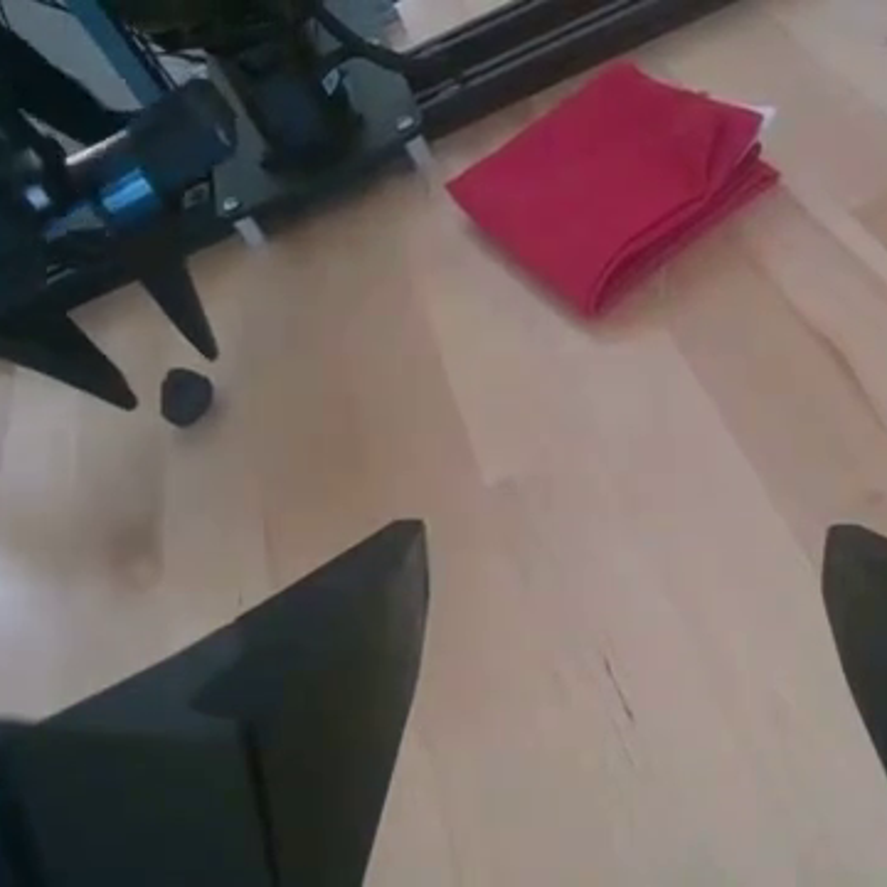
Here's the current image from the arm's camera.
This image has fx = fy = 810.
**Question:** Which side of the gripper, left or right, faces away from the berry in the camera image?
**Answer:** right

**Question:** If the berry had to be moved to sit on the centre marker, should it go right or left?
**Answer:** right

